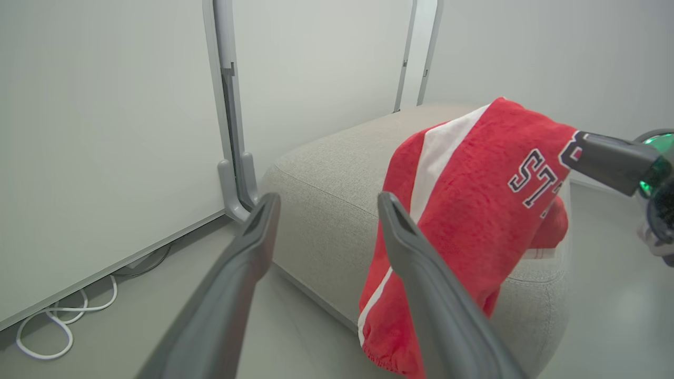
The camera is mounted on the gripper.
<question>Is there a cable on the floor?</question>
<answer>Yes, a cable is lying on the floor.</answer>
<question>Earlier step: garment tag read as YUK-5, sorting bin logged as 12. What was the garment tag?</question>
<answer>YUK-5</answer>
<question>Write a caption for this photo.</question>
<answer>A robot gripper holds a red and white garment over a light upholstered seat.</answer>
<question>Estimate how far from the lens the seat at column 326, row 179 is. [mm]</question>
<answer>464 mm</answer>
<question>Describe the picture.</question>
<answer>Two dark gripper fingers are in the foreground, with a red garment with white lettering held by another gripper at the right, a pale padded seat behind it, and white panels around a grey floor.</answer>
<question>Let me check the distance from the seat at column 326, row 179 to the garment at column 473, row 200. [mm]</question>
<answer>320 mm</answer>
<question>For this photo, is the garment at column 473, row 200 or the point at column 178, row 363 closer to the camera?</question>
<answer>the point at column 178, row 363</answer>
